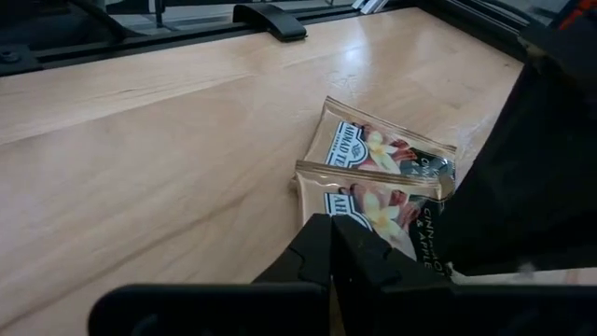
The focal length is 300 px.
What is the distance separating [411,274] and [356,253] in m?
0.015

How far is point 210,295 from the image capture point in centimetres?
3.5

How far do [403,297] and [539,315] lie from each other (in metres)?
0.018

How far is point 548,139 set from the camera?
8.9 centimetres

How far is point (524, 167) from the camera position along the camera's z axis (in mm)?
97

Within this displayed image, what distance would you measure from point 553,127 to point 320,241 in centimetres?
7.5

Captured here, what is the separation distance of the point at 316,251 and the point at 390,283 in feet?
0.065

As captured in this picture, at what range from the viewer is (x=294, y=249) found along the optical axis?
7.5 centimetres

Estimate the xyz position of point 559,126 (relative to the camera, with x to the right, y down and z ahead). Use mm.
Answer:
(75, -12, 86)

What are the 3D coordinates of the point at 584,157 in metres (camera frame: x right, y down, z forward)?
(0.083, -0.004, 0.088)

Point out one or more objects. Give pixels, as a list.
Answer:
- beige sachet [374,210]

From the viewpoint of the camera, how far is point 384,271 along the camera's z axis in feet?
0.211

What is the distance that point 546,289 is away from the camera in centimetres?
3.6

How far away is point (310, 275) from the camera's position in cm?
6.2

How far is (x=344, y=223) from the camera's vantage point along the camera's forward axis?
94 mm
